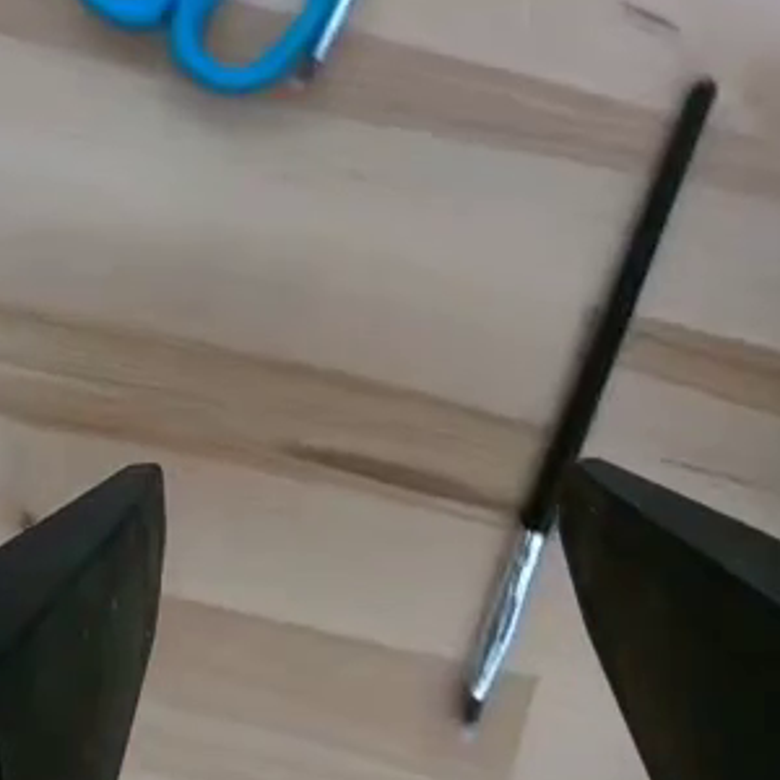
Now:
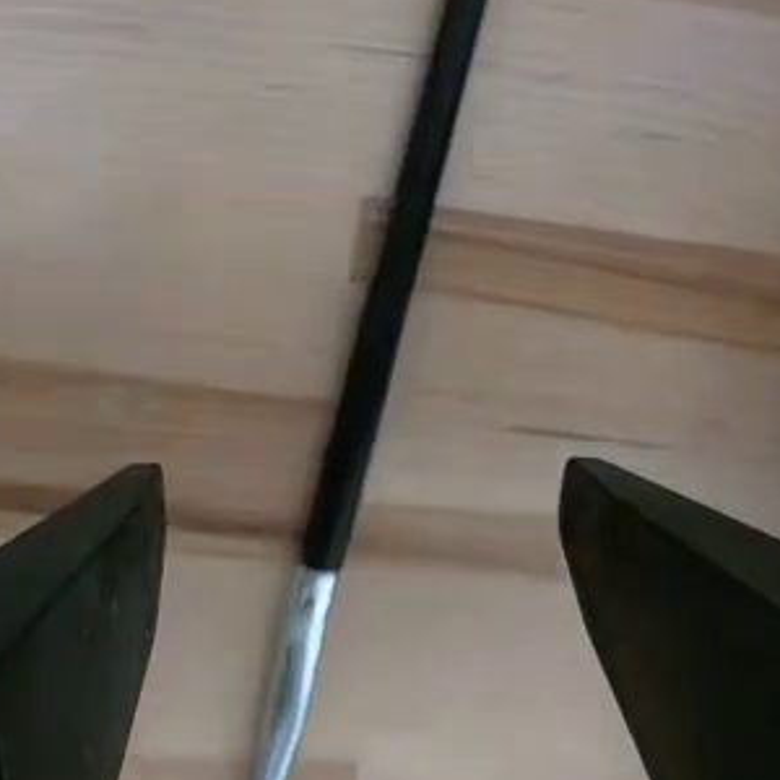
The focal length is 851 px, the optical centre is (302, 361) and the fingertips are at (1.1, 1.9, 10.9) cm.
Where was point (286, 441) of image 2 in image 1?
[523, 450]
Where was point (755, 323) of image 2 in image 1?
out of view
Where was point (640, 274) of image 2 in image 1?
[762, 373]
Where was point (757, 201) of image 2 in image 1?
out of view
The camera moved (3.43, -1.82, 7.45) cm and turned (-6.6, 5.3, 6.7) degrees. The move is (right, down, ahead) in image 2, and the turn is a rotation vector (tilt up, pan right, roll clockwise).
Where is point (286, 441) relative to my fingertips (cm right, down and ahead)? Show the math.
Match in image 1: (523, 450)
Lens distortion: small
Without the rotation = (523, 450) rotated by (6.6, -5.3, -6.7) degrees = (443, 330)
Shift in x = 443 - 286 = 157 px
Pixels from centre = 443 - 302 = 141 px
Depth = (focal length * move right - pixels from centre * move ahead) / shift = (851 * 3.43 - 141 * 7.45) / 157 = (2918.93 - 1050.45) / 157 = 1868.48 / 157 = 11.9 cm
Right of the camera = (x - centre x) * depth / focal length = (286 - 302) * 11.9 / 851 = -0.2 cm
Down from the camera = (y - centre y) * depth / focal length = (441 - 361) * 11.9 / 851 = 1.1 cm
Offset = (right, down, depth) - fingertips = (-0.2, 1.1, 11.9) - (1.1, 1.9, 10.9) = (-1.3, -0.8, 1.0) cm
Is that point where the fingertips would close? maybe
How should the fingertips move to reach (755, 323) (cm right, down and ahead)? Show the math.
Match in image 1: out of view, so can't triangulate
Depth ~ 12.2 cm
Right of the camera = (x - centre x) * depth / focal length = (755 - 302) * 12.2 / 851 = 6.5 cm
Down from the camera = (y - centre y) * depth / focal length = (323 - 361) * 12.2 / 851 = -0.5 cm
Offset = (right, down, depth) - fingertips = (6.5, -0.5, 12.2) - (1.1, 1.9, 10.9) = (5.4, -2.4, 1.3) cm
Is that point where the fingertips would close? no
